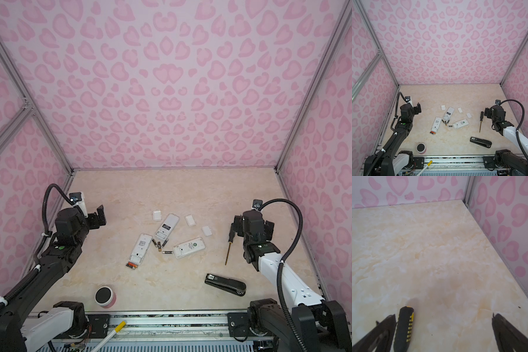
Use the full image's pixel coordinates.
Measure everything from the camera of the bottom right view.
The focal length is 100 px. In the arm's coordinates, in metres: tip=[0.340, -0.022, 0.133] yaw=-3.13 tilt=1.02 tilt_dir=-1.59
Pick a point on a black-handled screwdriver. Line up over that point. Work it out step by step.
Black-handled screwdriver: at (404, 326)
Where the gripper would land: (438, 325)
Error right in the image ≈ -0.062 m
Error up in the image ≈ -0.003 m
Image right, in the arm's axes = (cos(yaw), sin(yaw)) = (cos(-3.13), sin(-3.13)) = (-1.000, -0.012)
Image up, in the arm's axes = (-sin(yaw), cos(yaw)) = (0.012, -1.000)
Move = error right · image right + error up · image up = -0.062 · (-1.000, -0.012) + (-0.003) · (0.012, -1.000) = (0.062, 0.004) m
Target = tip + move = (0.340, -0.022) + (0.062, 0.004) = (0.402, -0.018) m
Distance to move = √(0.062² + 0.004²) = 0.062 m
Already lined up (within 0.02 m)? 0.062 ≥ 0.02, so no
